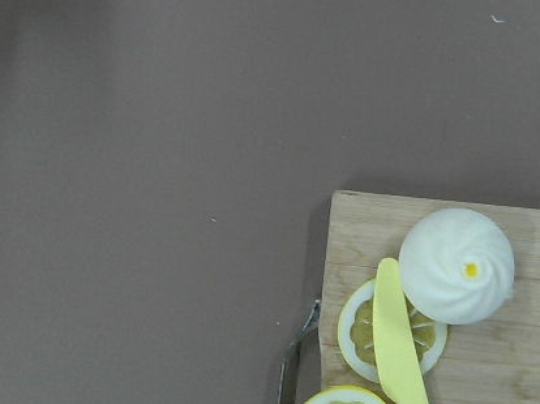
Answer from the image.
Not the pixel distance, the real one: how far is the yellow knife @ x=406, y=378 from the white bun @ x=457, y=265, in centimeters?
6.9 cm
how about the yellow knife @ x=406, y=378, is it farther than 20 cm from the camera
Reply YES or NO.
YES
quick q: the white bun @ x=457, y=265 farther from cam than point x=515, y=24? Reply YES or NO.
NO
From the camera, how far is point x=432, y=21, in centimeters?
33.5 cm
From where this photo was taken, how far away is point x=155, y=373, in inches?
13.5 in
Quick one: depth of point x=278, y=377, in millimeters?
336 mm
